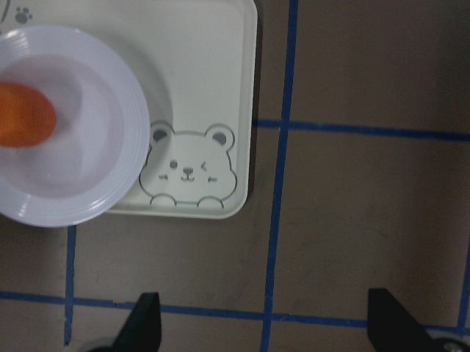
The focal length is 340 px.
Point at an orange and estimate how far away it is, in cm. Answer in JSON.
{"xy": [28, 119], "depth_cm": 34.3}
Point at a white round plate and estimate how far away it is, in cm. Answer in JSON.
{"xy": [59, 182], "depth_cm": 40.6}
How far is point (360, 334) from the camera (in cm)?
41.5
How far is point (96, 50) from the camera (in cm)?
37.5
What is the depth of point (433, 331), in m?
0.41
